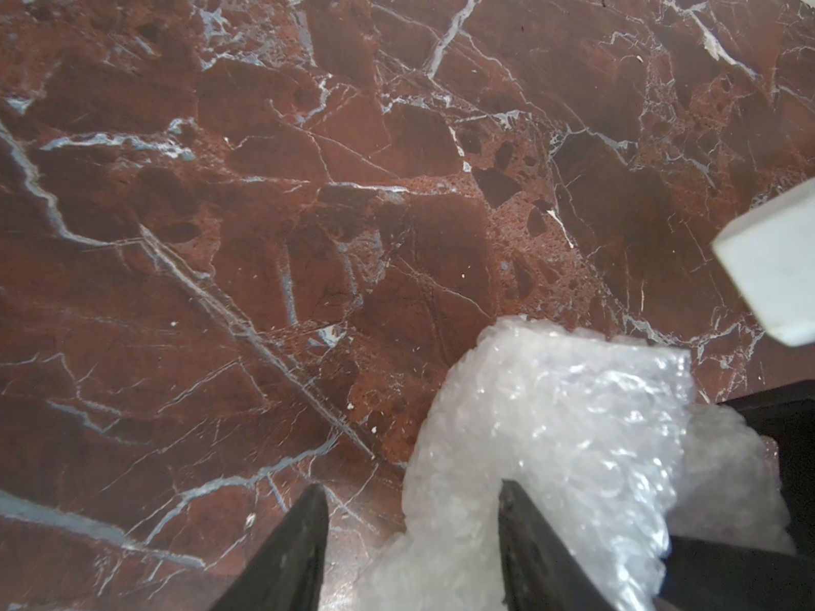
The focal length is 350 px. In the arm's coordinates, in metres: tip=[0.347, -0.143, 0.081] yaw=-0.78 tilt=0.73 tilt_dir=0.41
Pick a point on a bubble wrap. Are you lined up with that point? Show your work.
Bubble wrap: at (561, 424)
Spot straight below the gripper: (364, 452)
Error right in the picture ~ 0.043 m
Error up in the picture ~ 0.019 m
Picture right, in the arm's axes = (cos(yaw), sin(yaw)) = (cos(-0.78), sin(-0.78)) = (0.711, -0.703)
Picture up, in the arm's axes = (-sin(yaw), cos(yaw)) = (0.703, 0.711)
Move = error right * picture right + error up * picture up = 0.043 * (0.711, -0.703) + 0.019 * (0.703, 0.711) = (0.044, -0.017) m
Target = tip + move = (0.347, -0.143) + (0.044, -0.017) = (0.391, -0.160) m
Length of the move = sqrt(0.044**2 + (-0.017)**2) = 0.047 m
Lined up (within 0.02 m)? 0.047 >= 0.02, so no
